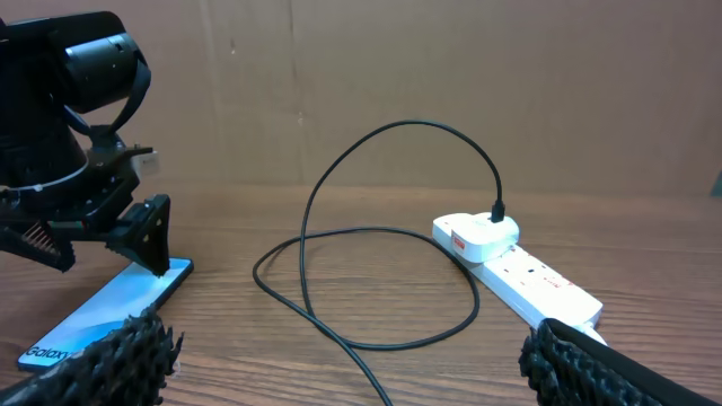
Euclidean distance, fingertips → the phone seen at column 139, row 289?
Looks like 376 millimeters.
